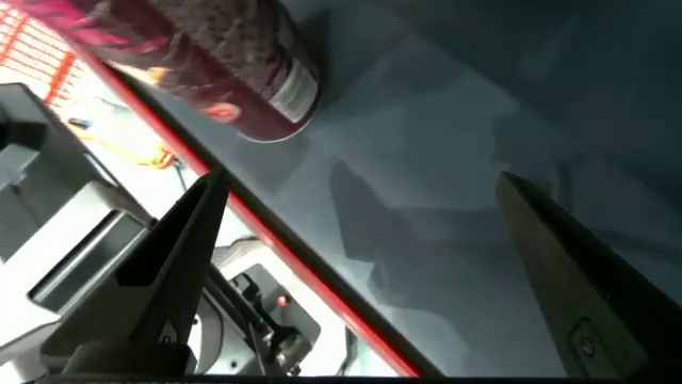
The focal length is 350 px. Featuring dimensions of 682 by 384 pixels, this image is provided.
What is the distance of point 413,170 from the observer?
0.19 metres

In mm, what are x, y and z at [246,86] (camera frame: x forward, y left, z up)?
(145, 38, 44)

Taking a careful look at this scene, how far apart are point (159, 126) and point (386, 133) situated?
5.75 inches

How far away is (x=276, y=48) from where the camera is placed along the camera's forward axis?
0.14 metres

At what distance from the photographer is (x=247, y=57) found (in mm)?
133

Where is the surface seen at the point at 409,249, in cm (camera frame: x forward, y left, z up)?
(19.0, -3.9, -3.1)

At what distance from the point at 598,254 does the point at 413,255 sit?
112 mm

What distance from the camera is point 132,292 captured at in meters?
0.07

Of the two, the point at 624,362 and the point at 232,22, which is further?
the point at 232,22

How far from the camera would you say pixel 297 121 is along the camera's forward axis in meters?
0.20

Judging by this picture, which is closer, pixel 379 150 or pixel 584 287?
pixel 584 287

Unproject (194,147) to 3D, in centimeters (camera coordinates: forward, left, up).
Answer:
(23.1, 9.5, 2.9)

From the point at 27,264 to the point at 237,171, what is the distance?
0.34 metres

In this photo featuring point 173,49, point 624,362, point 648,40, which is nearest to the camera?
point 624,362

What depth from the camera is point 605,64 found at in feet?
0.57

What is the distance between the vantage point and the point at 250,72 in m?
0.14

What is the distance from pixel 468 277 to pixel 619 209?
7.8cm

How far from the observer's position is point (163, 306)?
2.95 inches

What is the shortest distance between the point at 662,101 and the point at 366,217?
154 mm

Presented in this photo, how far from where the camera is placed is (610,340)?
7.0cm

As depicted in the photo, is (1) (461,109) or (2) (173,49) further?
(1) (461,109)

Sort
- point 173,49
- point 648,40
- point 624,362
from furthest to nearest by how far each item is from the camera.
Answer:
point 648,40, point 173,49, point 624,362

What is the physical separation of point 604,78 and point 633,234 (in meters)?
0.08
